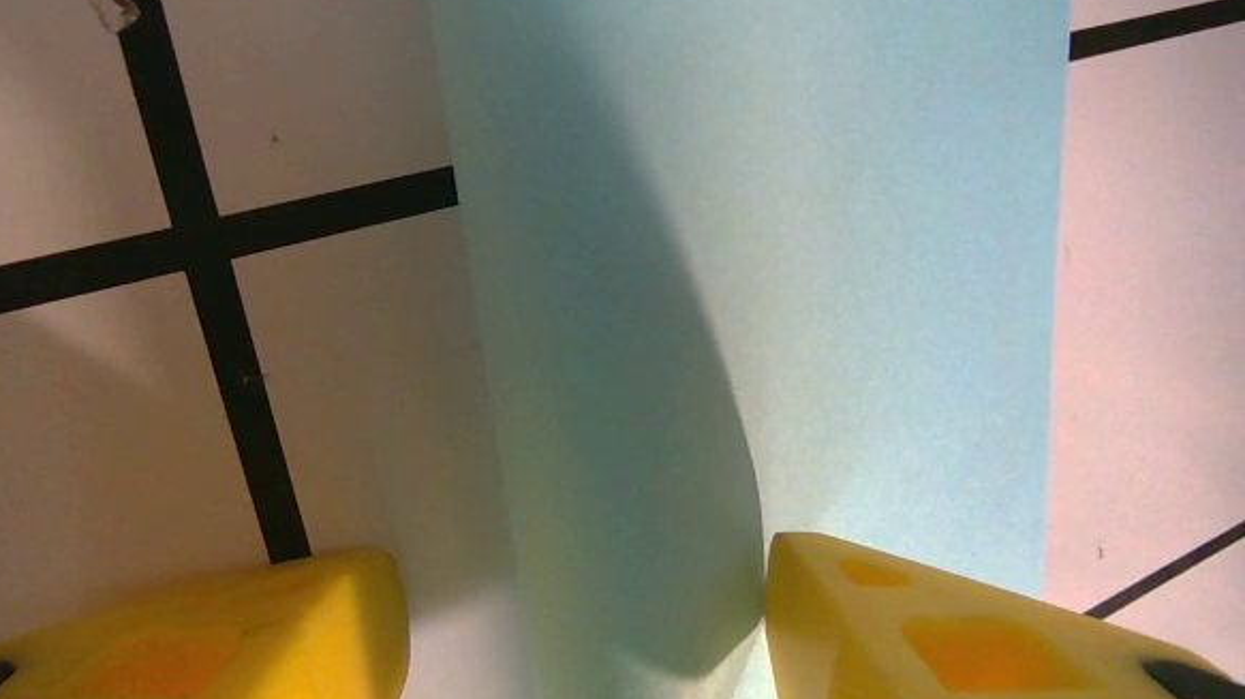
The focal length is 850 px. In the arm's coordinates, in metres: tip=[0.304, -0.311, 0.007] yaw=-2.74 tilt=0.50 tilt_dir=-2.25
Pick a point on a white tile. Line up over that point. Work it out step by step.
White tile: at (11, 150)
Where the gripper would land: (553, 553)
Offset right in the image ≈ -0.048 m
Offset up in the image ≈ 0.049 m
Image right, in the arm's axes = (cos(yaw), sin(yaw)) = (cos(-2.74), sin(-2.74)) = (-0.920, -0.391)
Image up, in the arm's axes = (-sin(yaw), cos(yaw)) = (0.391, -0.920)
Move = offset right * image right + offset up * image up = -0.048 * (-0.920, -0.391) + 0.049 * (0.391, -0.920) = (0.063, -0.026) m
Target = tip + move = (0.304, -0.311) + (0.063, -0.026) = (0.367, -0.337) m
Length of the move = sqrt(0.063^2 + (-0.026)^2) = 0.068 m
Lined up already (within 0.02 m)? 0.068 >= 0.02, so no
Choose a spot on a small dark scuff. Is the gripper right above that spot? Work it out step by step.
Small dark scuff: at (112, 1)
Where the gripper would land: (553, 553)
Offset right in the image ≈ -0.039 m
Offset up in the image ≈ 0.060 m
Image right, in the arm's axes = (cos(yaw), sin(yaw)) = (cos(-2.74), sin(-2.74)) = (-0.920, -0.391)
Image up, in the arm's axes = (-sin(yaw), cos(yaw)) = (0.391, -0.920)
Move = offset right * image right + offset up * image up = -0.039 * (-0.920, -0.391) + 0.060 * (0.391, -0.920) = (0.059, -0.040) m
Target = tip + move = (0.304, -0.311) + (0.059, -0.040) = (0.363, -0.351) m
Length of the move = sqrt(0.059^2 + (-0.040)^2) = 0.071 m
Lined up (within 0.02 m)? 0.071 >= 0.02, so no
